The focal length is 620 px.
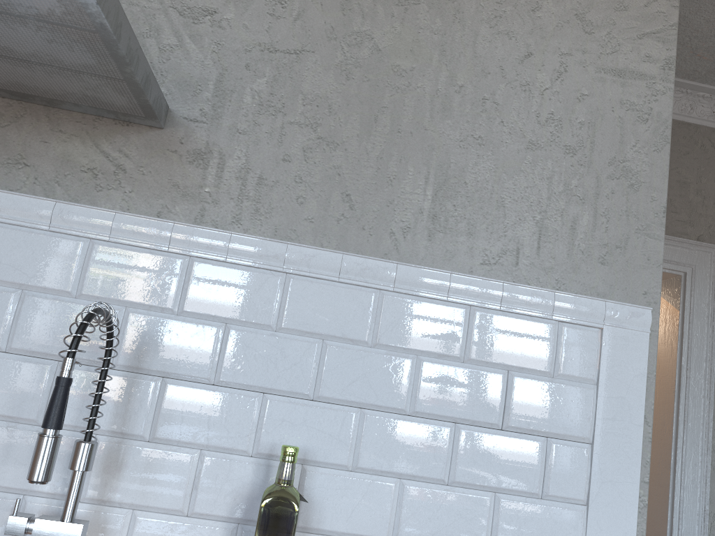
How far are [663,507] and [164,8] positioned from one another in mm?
3379

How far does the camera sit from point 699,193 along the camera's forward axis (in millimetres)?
3669

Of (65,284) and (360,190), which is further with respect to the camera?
(360,190)

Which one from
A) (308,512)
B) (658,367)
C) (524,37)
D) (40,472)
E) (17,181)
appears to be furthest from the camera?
(658,367)

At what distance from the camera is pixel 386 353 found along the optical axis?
1.23 meters

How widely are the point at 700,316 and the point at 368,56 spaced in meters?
2.89

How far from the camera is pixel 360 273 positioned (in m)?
1.25

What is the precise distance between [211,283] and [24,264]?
348 mm

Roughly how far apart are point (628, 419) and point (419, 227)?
59cm

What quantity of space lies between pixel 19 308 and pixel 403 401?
2.45ft

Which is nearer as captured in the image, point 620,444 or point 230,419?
point 230,419

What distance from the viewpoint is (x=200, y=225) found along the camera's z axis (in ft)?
4.16

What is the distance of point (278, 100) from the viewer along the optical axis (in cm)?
134

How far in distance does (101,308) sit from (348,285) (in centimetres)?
47

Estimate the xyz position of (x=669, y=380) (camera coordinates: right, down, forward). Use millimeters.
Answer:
(1615, 633, 3495)

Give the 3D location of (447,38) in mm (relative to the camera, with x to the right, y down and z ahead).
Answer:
(147, -530, 1424)

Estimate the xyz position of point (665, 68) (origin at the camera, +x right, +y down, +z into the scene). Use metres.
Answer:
(0.68, -0.48, 1.49)

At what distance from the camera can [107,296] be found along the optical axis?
3.87 ft

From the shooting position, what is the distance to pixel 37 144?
1255mm

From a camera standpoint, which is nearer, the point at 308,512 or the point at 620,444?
the point at 308,512

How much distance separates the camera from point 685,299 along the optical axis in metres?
3.52

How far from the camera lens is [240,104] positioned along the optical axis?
1.33 meters

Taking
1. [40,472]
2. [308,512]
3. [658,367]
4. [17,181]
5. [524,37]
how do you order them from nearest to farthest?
[40,472] → [308,512] → [17,181] → [524,37] → [658,367]
